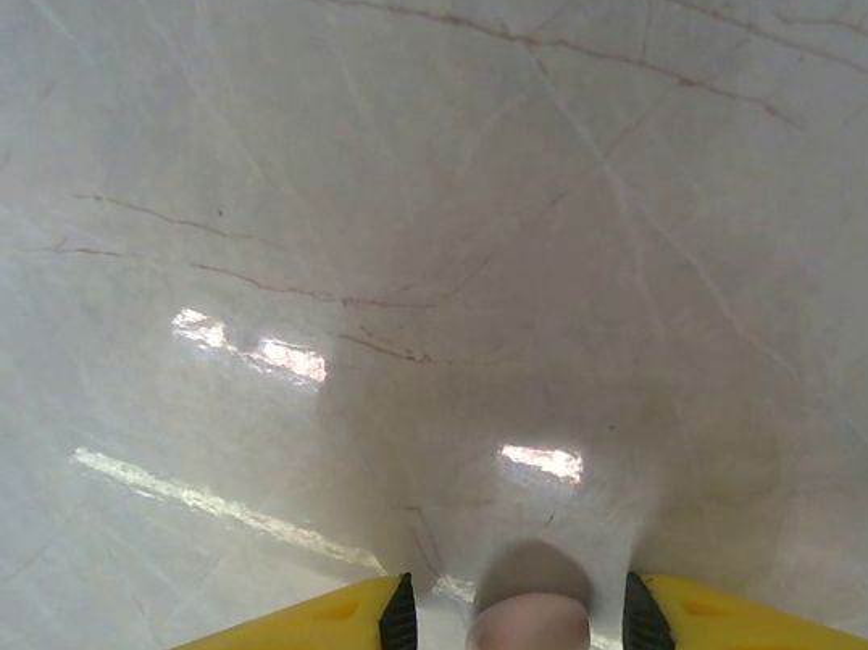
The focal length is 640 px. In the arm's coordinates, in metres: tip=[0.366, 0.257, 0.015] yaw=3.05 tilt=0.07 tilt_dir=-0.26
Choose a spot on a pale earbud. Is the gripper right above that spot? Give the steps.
Pale earbud: at (525, 649)
Going straight down, the gripper lands at: (518, 609)
Error right in the picture ≈ 0.001 m
Error up in the picture ≈ -0.001 m
Picture right, in the arm's axes = (cos(yaw), sin(yaw)) = (cos(3.05), sin(3.05)) = (-0.996, 0.091)
Picture up, in the arm's axes = (-sin(yaw), cos(yaw)) = (-0.091, -0.996)
Move = error right × picture right + error up × picture up = 0.001 × (-0.996, 0.091) + (-0.001) × (-0.091, -0.996) = (-0.001, 0.001) m
New position = tip + move = (0.366, 0.257) + (-0.001, 0.001) = (0.365, 0.258) m
Length of the move = √((-0.001)² + 0.001²) = 0.001 m
Lined up (within 0.02 m)? 0.001 < 0.02, so yes
